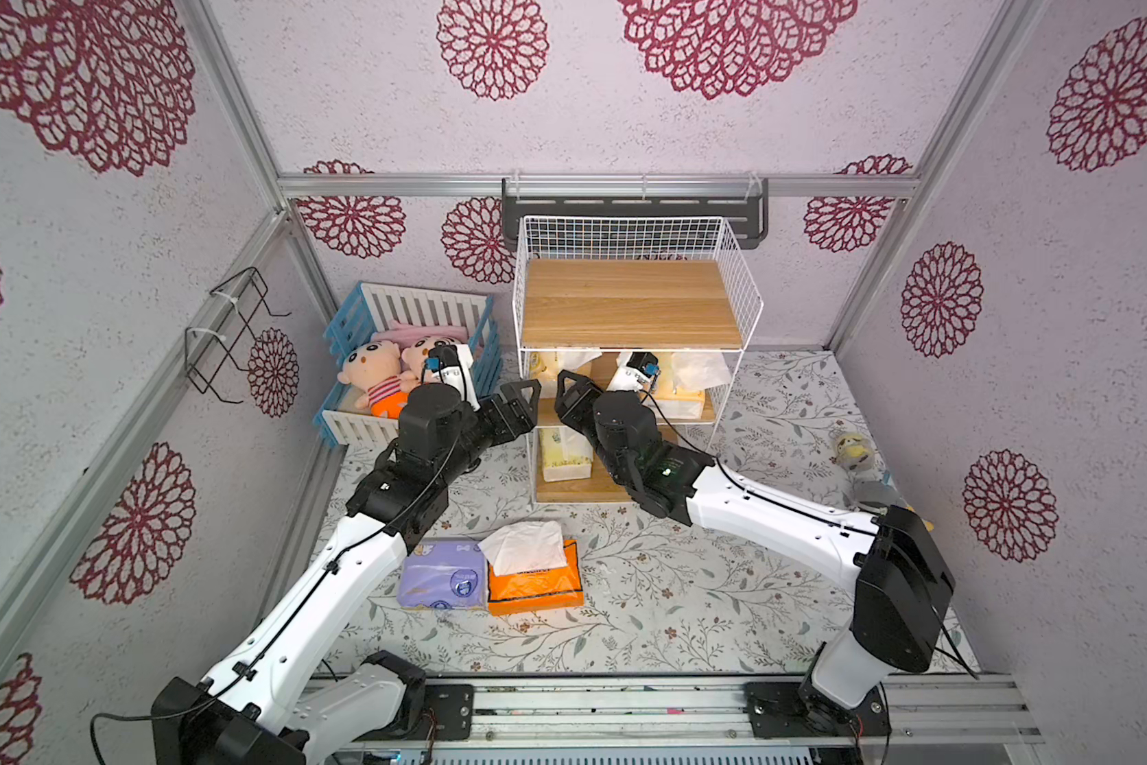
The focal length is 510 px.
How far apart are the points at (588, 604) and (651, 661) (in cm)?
13.0
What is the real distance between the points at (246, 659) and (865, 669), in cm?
60.2
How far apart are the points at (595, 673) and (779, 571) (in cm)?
36.5
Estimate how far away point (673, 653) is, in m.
0.811
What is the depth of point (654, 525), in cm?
95.6
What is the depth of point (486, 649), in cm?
81.8
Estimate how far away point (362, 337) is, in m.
1.132
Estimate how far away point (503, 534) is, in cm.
85.1
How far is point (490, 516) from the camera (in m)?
0.965
